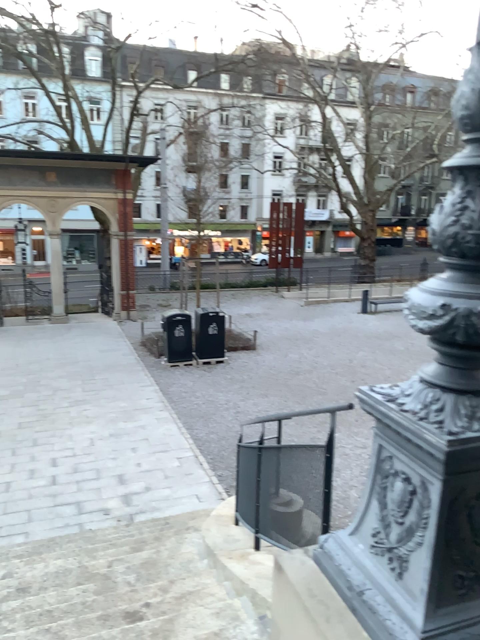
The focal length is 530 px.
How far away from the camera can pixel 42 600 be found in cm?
334

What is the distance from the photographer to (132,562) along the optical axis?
406 cm

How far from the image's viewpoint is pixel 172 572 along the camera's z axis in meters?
3.67

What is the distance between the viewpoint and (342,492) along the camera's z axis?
2.90 meters

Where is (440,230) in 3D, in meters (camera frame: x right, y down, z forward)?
(0.61, -0.25, 1.59)

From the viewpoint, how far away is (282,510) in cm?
319

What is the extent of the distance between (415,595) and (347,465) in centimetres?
180

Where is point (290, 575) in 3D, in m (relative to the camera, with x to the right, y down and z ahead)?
(0.20, 1.03, 2.08)

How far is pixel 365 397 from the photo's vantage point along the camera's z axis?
1.90 meters

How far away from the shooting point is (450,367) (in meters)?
1.69

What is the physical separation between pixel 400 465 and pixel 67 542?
164 inches

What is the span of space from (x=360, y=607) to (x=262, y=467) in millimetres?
1814

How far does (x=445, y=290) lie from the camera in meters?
1.58

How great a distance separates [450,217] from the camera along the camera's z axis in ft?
5.22

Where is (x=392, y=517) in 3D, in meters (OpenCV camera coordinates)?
(0.53, 0.70, 1.82)
